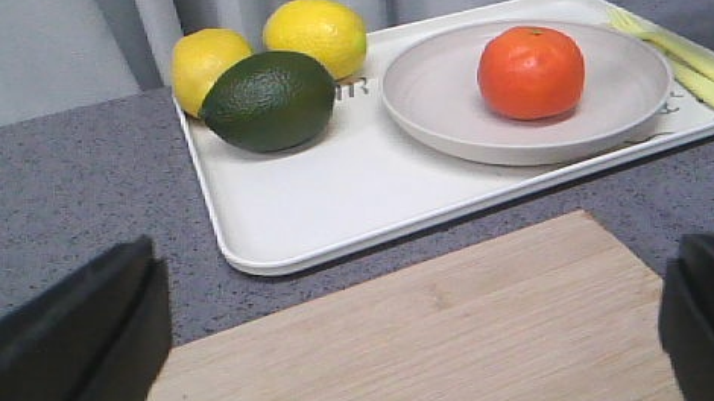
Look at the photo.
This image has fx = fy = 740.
**hey which is further back, the wooden cutting board or the dark green lime**
the dark green lime

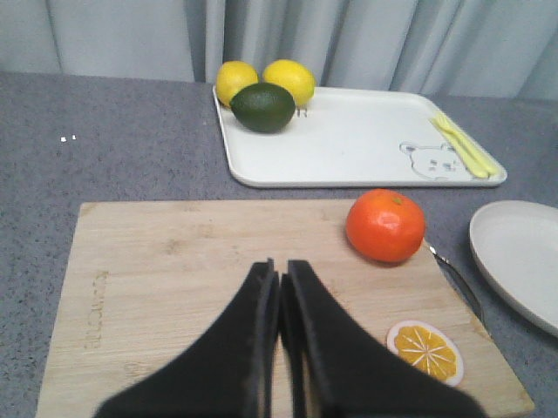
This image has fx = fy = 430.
**hey which is further back, the wooden cutting board or the dark green lime**
the dark green lime

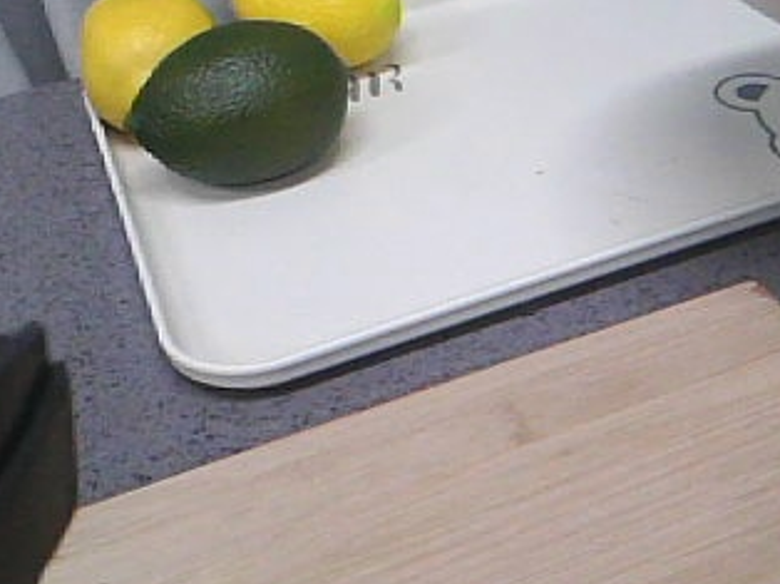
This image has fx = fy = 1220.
**hey which is further back, the wooden cutting board or the dark green lime**
the dark green lime

